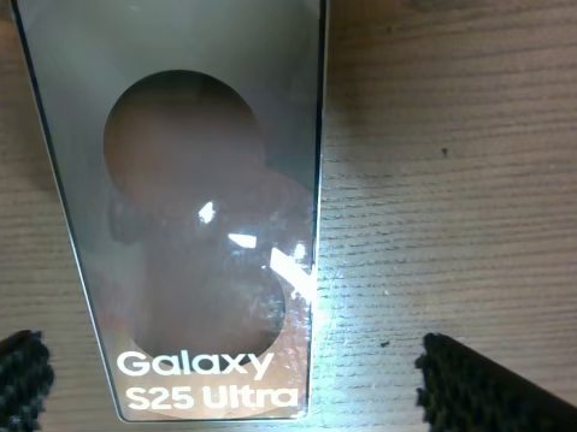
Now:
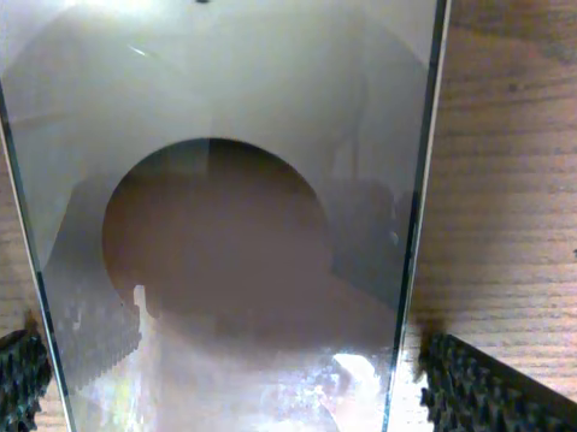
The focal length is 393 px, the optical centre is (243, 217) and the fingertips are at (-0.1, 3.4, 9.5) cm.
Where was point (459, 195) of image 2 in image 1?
[357, 111]
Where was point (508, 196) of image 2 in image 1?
[392, 110]
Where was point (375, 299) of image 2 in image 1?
[297, 183]
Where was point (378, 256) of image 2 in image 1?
[298, 155]
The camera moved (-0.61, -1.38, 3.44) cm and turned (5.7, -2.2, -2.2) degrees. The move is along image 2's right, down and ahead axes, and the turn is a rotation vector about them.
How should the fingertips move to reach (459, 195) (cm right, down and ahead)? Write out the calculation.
Match in image 1: (357, 111)
Lens distortion: small
Without the rotation = (357, 111) rotated by (-5.7, 2.2, 2.2) degrees = (374, 156)
Shift in x = 374 - 459 = -85 px
Pixels from centre = 374 - 243 = 131 px
Depth = (focal length * move right - pixels from centre * move ahead) / shift = (393 * (-0.61) - 131 * 3.44) / (-85) = (-239.73 - 450.64) / (-85) = -690.37 / (-85) = 8.1 cm
Right of the camera = (x - centre x) * depth / focal length = (459 - 243) * 8.1 / 393 = 4.5 cm
Down from the camera = (y - centre y) * depth / focal length = (195 - 217) * 8.1 / 393 = -0.5 cm
From the fingertips = (right, down, depth) - fingertips = (4.5, -0.5, 8.1) - (-0.1, 3.4, 9.5) = (4.6, -3.9, -1.4) cm
Is that point where the fingertips would close? no
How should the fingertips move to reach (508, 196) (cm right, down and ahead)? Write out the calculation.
Match in image 1: (392, 110)
Lens distortion: small
Without the rotation = (392, 110) rotated by (-5.7, 2.2, 2.2) degrees = (409, 156)
Shift in x = 409 - 508 = -99 px
Pixels from centre = 409 - 243 = 166 px
Depth = (focal length * move right - pixels from centre * move ahead) / shift = (393 * (-0.61) - 166 * 3.44) / (-99) = (-239.73 - 571.04) / (-99) = -810.77 / (-99) = 8.2 cm
Right of the camera = (x - centre x) * depth / focal length = (508 - 243) * 8.2 / 393 = 5.5 cm
Down from the camera = (y - centre y) * depth / focal length = (196 - 217) * 8.2 / 393 = -0.4 cm
From the fingertips = (right, down, depth) - fingertips = (5.5, -0.4, 8.2) - (-0.1, 3.4, 9.5) = (5.6, -3.8, -1.3) cm
Is that point where the fingertips would close? no
